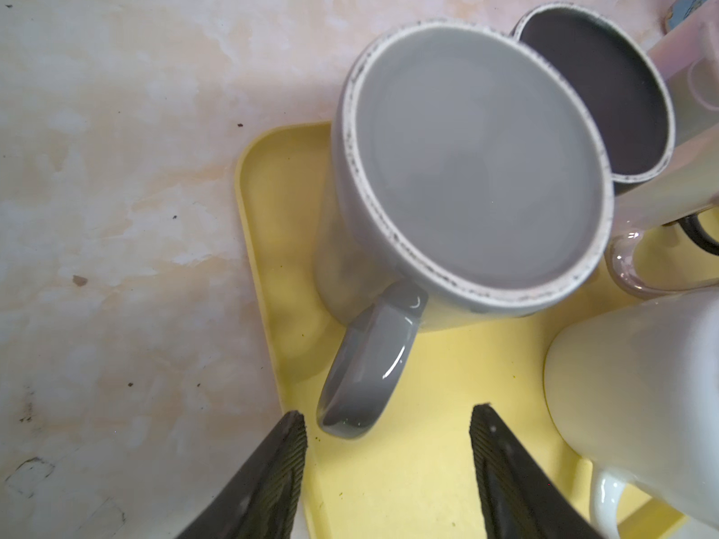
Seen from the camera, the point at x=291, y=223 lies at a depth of 0.18 m.
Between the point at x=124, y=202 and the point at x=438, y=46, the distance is 0.17 m.
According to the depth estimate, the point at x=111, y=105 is 0.18 m from the camera.
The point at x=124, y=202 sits 0.17 m from the camera.
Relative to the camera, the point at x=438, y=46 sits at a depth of 0.08 m.
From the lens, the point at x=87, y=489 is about 0.14 m away.
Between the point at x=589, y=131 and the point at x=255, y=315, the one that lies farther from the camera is the point at x=255, y=315.
